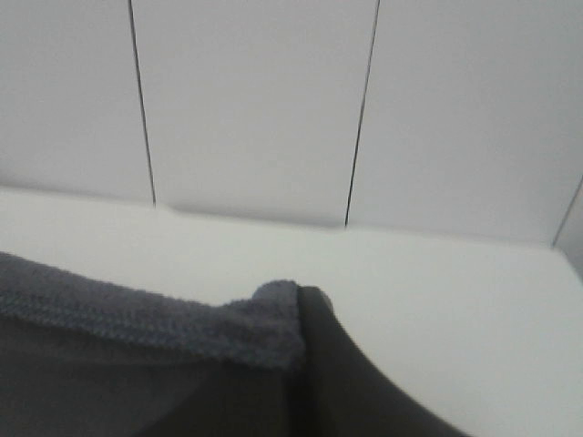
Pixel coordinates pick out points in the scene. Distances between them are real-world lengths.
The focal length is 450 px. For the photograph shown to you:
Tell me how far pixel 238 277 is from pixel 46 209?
34.5cm

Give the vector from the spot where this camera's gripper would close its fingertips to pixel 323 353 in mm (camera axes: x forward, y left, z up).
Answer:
(-36, -6, 4)

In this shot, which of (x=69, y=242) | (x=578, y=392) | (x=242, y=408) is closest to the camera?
(x=242, y=408)

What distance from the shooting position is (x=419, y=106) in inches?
23.49

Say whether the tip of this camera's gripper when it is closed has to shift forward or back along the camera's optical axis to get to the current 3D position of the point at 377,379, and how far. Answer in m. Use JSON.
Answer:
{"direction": "back", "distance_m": 0.044}

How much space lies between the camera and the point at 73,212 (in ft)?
2.339

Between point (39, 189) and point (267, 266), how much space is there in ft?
1.372

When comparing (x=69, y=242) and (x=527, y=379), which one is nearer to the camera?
(x=527, y=379)

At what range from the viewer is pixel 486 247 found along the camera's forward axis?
0.693 m

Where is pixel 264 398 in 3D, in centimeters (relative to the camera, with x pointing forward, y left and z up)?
(7.0, 0.4, -3.0)

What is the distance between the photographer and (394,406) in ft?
0.222

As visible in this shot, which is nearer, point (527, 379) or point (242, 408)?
point (242, 408)

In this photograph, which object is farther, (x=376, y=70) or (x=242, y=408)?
(x=376, y=70)

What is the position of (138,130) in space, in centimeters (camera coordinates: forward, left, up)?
(67.7, 22.7, 10.7)

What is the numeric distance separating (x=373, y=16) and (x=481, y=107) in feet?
0.589

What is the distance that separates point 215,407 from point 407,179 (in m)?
0.616

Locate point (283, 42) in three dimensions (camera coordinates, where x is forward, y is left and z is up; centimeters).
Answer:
(58.0, 1.0, 20.4)

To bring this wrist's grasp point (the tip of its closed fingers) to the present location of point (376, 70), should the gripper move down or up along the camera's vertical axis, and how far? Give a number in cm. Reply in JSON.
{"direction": "up", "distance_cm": 20.0}

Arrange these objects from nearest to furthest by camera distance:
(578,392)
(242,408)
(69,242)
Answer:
(242,408), (578,392), (69,242)

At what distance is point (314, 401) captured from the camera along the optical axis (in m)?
0.070

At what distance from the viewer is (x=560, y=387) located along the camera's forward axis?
0.469m

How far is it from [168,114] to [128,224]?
17.9 cm

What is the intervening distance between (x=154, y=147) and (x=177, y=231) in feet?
0.433

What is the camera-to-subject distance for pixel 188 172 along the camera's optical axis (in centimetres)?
70.1

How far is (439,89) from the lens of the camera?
1.910ft

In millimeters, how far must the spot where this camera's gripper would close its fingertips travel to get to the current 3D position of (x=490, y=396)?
419

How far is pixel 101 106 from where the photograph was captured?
66.3 cm
